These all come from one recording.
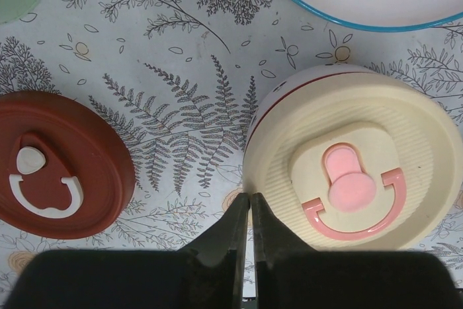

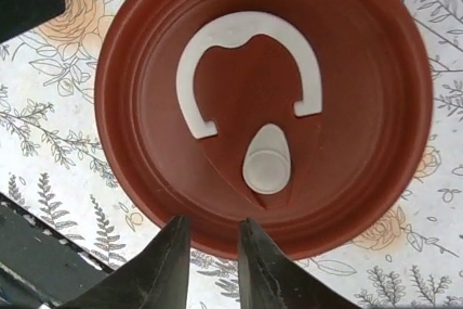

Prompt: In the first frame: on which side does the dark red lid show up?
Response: left

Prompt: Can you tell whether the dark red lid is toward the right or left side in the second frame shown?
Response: right

